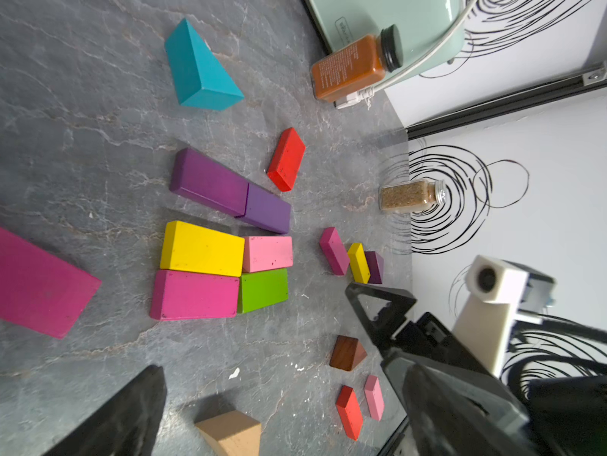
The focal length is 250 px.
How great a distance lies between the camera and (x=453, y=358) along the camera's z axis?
22.1cm

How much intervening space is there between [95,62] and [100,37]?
16 mm

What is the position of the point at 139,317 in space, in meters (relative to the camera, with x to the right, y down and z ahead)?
(-0.102, 0.052, 0.149)

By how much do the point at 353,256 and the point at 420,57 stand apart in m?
0.269

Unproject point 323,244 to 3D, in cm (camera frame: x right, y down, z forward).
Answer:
(2.3, 2.0, 33.1)

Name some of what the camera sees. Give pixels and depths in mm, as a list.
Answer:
- pink flat brick (267, 254): 229 mm
- green flat brick (263, 289): 221 mm
- magenta flat brick (193, 293): 165 mm
- yellow flat brick (202, 248): 173 mm

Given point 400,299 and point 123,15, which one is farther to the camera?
point 400,299

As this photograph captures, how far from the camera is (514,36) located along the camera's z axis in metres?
0.583

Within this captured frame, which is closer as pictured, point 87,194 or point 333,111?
point 87,194

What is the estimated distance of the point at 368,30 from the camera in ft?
1.117

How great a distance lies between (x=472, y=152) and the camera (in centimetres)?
77.7

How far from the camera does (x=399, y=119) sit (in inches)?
29.40

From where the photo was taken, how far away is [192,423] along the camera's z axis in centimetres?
17.2

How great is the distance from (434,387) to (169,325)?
0.156 m

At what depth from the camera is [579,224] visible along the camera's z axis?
63.3 cm

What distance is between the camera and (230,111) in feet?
0.734

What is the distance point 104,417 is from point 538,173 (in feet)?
2.982
